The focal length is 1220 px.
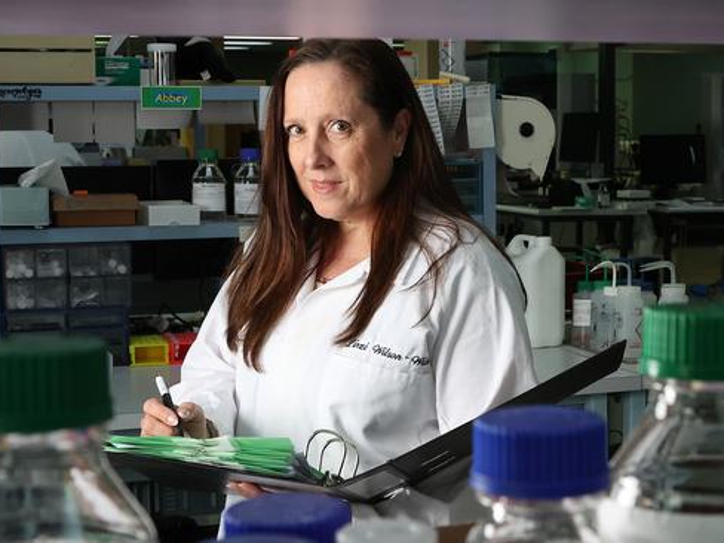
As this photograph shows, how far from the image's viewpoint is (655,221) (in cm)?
902

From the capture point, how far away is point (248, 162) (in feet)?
12.4

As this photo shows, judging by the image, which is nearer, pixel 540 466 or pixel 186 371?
pixel 540 466

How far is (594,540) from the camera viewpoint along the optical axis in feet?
1.69

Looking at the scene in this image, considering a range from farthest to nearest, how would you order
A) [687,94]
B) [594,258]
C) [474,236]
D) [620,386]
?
[687,94], [594,258], [620,386], [474,236]

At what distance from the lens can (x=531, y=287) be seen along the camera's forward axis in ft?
12.5

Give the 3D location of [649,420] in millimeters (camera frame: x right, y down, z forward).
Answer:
(140, 73, 596)

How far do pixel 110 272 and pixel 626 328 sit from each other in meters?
1.56

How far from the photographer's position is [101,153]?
305 inches

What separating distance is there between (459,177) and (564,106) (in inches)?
276

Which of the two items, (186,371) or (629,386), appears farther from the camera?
(629,386)

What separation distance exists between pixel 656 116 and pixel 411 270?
987 cm

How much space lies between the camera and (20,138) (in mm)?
6097

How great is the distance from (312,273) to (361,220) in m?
0.12

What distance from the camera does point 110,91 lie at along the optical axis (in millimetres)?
3541

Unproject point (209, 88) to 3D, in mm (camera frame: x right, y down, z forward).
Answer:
(-457, -551, 3672)

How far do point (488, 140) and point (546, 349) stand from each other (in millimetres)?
684

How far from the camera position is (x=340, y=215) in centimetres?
200

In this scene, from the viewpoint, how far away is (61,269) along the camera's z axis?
361 centimetres

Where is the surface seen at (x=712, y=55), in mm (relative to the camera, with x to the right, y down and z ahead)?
(3240, -1993, 11297)

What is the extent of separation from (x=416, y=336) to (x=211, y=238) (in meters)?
2.04

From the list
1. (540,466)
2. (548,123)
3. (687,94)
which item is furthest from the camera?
(687,94)

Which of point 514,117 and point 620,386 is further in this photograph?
point 514,117
